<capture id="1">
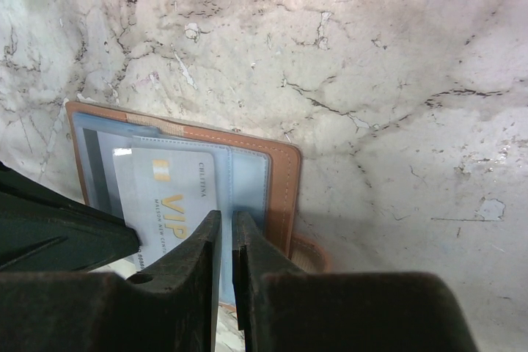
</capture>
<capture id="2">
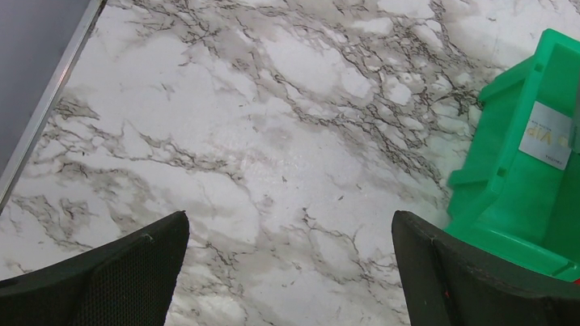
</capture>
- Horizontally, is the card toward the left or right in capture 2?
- right
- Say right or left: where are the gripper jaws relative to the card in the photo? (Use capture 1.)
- right
